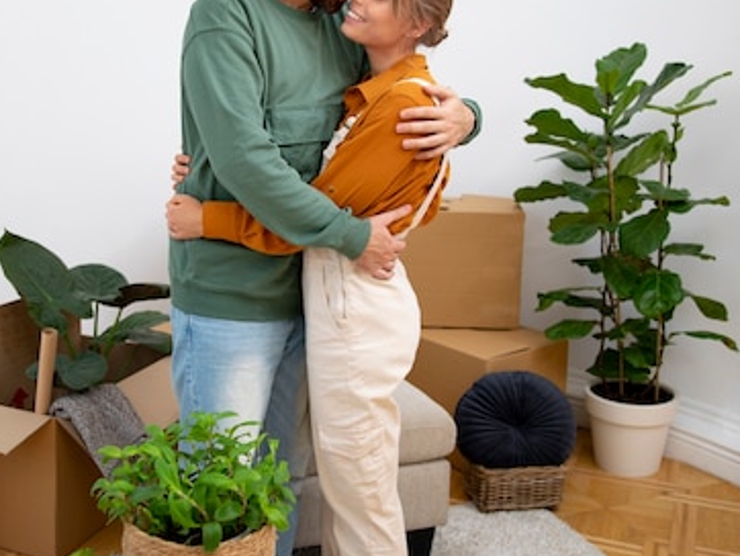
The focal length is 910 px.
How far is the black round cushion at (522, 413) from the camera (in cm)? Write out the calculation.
Edge pixels: (454, 419), (575, 419)
Physical size: about 35.1 cm
Size in pixels = 575 - 454 = 121 px
Distance = focal length * physical size / size in pixels = 910 * 35.1 / 121 = 264.0 cm
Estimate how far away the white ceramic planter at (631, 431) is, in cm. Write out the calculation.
Edge pixels: (587, 387), (654, 474)
Physical size: about 35.0 cm
Size in pixels = sqrt((654 - 587)^2 + (474 - 387)^2) = 110 px
Distance = focal length * physical size / size in pixels = 910 * 35.0 / 110 = 289.5 cm
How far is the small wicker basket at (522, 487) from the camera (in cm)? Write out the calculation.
Edge pixels: (465, 487), (564, 489)
Physical size: about 28.7 cm
Size in pixels = sqrt((564 - 465)^2 + (489 - 487)^2) = 99 px
Distance = focal length * physical size / size in pixels = 910 * 28.7 / 99 = 263.8 cm
